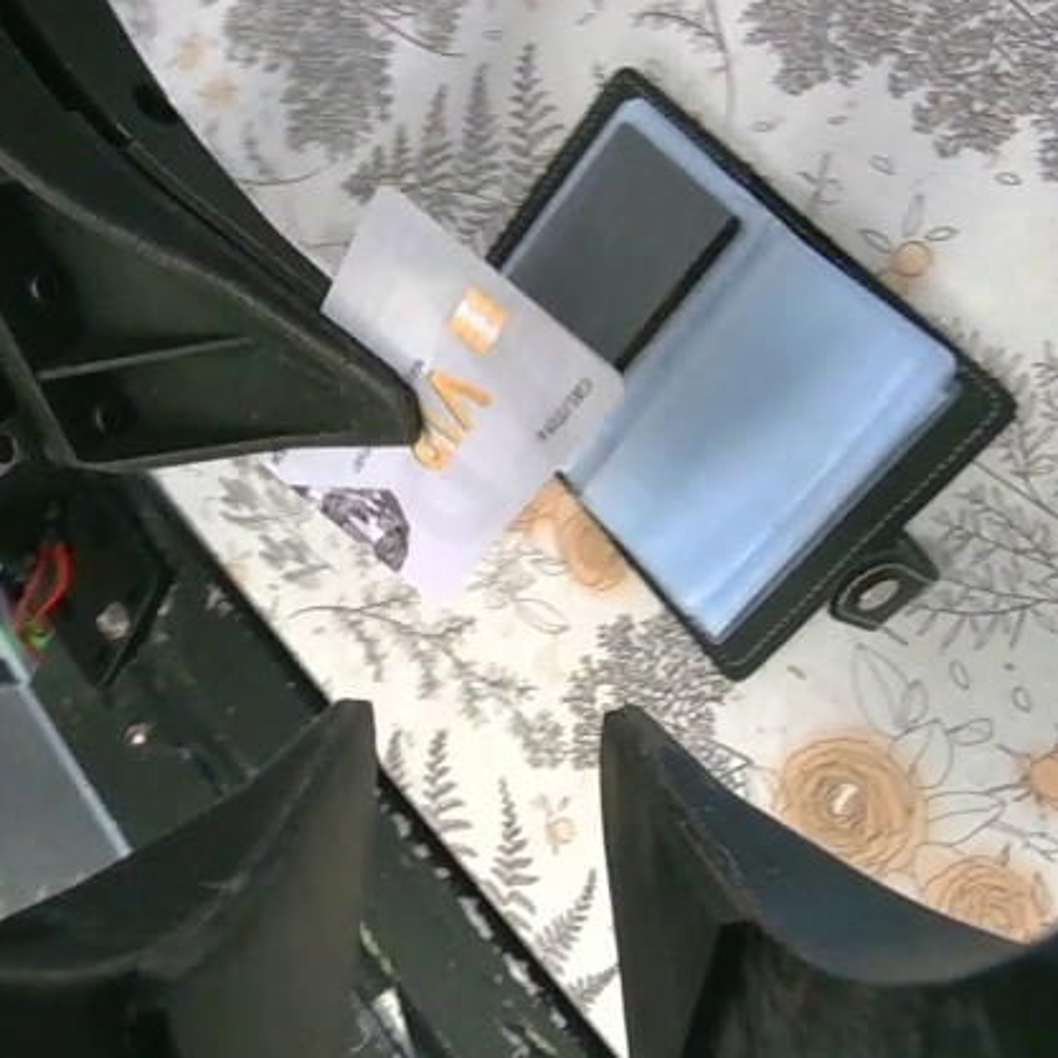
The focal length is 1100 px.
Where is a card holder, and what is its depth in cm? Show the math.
Position in the image: (808, 414)
Edge pixels: (601, 527), (839, 252)
Size in the image = sqrt((839 - 601)^2 + (527 - 252)^2) = 364 px
Physical size: about 9.9 cm
Distance = focal length * physical size / size in the image = 1100 * 9.9 / 364 = 29.9 cm
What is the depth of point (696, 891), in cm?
8.3
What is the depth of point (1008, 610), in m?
0.270
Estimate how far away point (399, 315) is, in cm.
19.9
